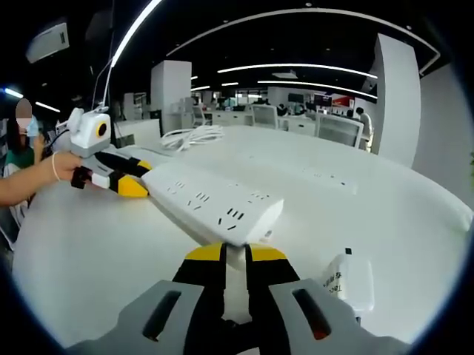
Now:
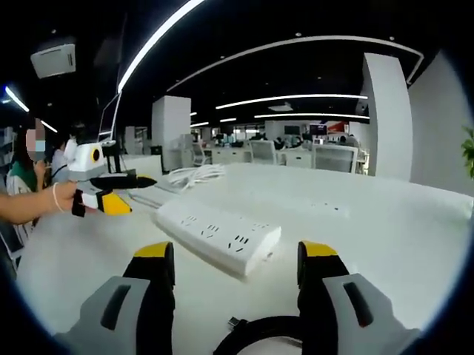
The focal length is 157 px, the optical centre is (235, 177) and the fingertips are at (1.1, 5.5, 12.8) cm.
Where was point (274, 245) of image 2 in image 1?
[274, 222]
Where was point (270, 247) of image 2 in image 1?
[269, 224]
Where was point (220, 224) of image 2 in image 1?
[211, 192]
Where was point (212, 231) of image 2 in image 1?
[201, 201]
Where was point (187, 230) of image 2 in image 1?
[173, 199]
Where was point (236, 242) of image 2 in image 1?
[228, 218]
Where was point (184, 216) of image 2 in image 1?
[171, 182]
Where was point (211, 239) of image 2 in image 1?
[199, 212]
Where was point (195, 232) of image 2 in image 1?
[181, 202]
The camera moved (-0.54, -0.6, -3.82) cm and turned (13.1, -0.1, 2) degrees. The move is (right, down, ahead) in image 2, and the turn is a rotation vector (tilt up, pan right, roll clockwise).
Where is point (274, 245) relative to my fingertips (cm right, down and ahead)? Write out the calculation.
In image 1: (274, 222)
Lens distortion: too large to triangulate
Depth by eye: about 19.9 cm
Right of the camera: about 5.4 cm
Down from the camera: about 9.6 cm
From the fingertips = (right, down, depth) - fingertips = (5.4, 9.6, 19.9) - (1.1, 5.5, 12.8) = (4.3, 4.1, 7.1) cm
Is that point where the fingertips would close? no
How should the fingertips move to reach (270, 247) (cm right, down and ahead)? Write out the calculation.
In image 1: (269, 224)
Lens distortion: too large to triangulate
Depth by eye: about 18.8 cm
Right of the camera: about 4.6 cm
Down from the camera: about 9.3 cm
From the fingertips = (right, down, depth) - fingertips = (4.6, 9.3, 18.8) - (1.1, 5.5, 12.8) = (3.5, 3.8, 6.0) cm
Is that point where the fingertips would close? no
